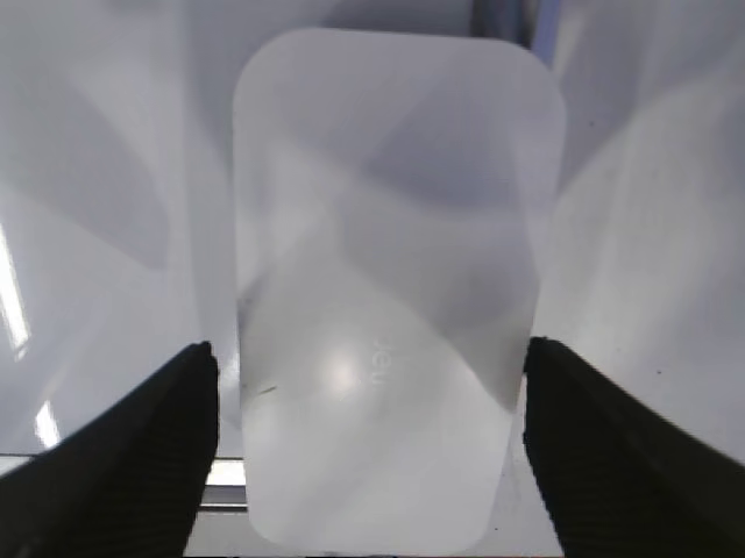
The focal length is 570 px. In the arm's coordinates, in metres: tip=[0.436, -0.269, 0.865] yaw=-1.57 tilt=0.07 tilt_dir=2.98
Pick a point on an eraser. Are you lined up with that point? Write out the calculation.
Eraser: pixel (396, 210)
Going straight down, the gripper lands at: (369, 367)
Gap right in the picture ≈ 0.005 m
Gap up in the picture ≈ 0.035 m
Picture right, in the arm's axes = (cos(yaw), sin(yaw)) = (cos(-1.57), sin(-1.57)) = (0.001, -1.000)
Picture up, in the arm's axes = (-sin(yaw), cos(yaw)) = (1.000, 0.001)
Move = gap right * picture right + gap up * picture up = 0.005 * (0.001, -1.000) + 0.035 * (1.000, 0.001) = (0.035, -0.005) m
Target = tip + move = (0.436, -0.269) + (0.035, -0.005) = (0.471, -0.274) m
Length of the move = sqrt(0.035^2 + (-0.005)^2) = 0.035 m
Lined up (within 0.02 m)? 0.035 >= 0.02, so no
